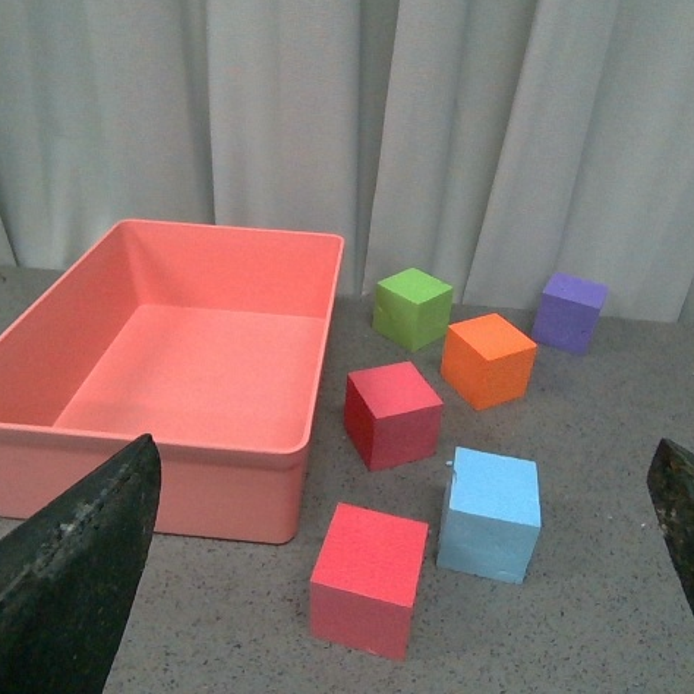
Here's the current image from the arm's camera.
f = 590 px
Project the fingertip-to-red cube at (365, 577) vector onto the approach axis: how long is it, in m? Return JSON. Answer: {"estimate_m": 0.147}
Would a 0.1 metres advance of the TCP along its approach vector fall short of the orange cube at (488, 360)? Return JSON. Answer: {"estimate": true}
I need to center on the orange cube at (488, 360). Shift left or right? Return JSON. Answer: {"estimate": "right"}
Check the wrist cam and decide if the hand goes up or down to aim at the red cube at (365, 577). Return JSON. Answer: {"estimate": "down"}
